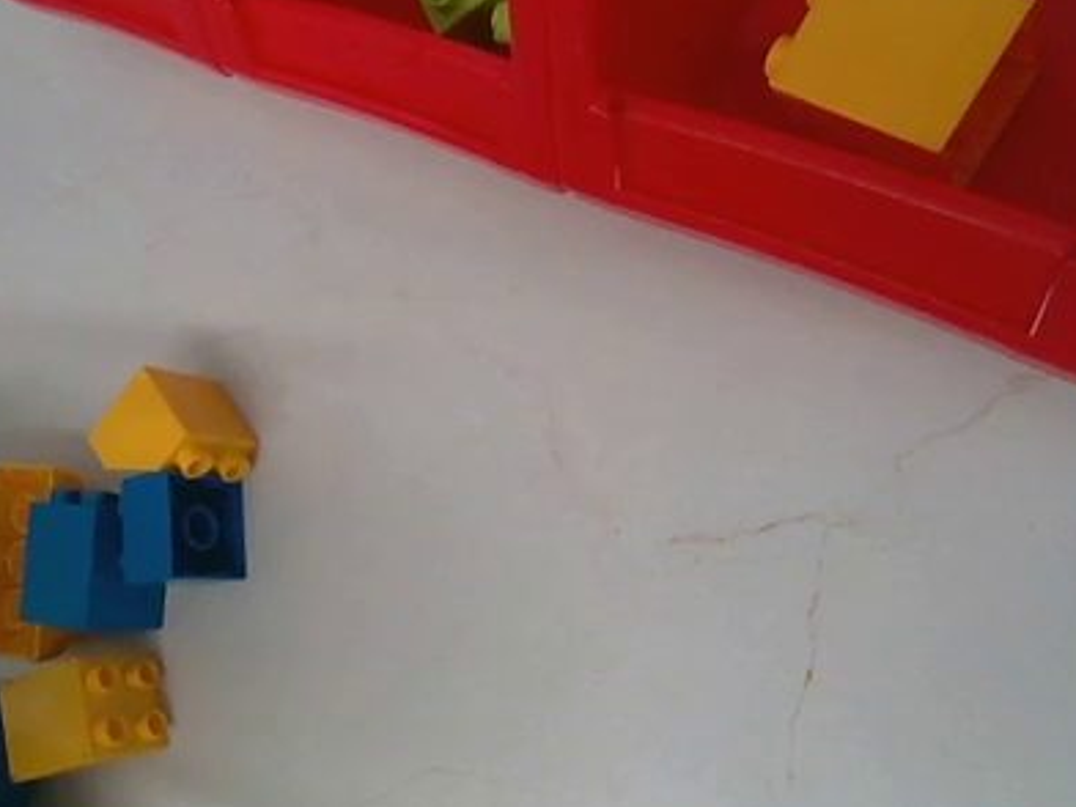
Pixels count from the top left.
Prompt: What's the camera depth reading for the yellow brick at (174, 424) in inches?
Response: about 12.1 in

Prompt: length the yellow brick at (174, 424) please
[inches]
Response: about 1.7 in

